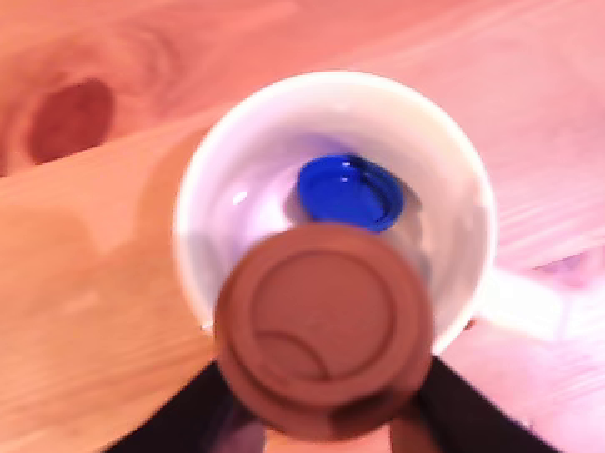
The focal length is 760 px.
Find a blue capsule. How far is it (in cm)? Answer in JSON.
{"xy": [347, 192], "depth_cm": 26.3}
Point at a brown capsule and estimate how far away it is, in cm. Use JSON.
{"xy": [324, 330], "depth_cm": 9.2}
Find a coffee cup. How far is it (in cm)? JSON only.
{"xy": [252, 154], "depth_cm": 23.3}
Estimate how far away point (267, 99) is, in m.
0.21
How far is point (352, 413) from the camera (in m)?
0.09
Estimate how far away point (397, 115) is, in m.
0.21
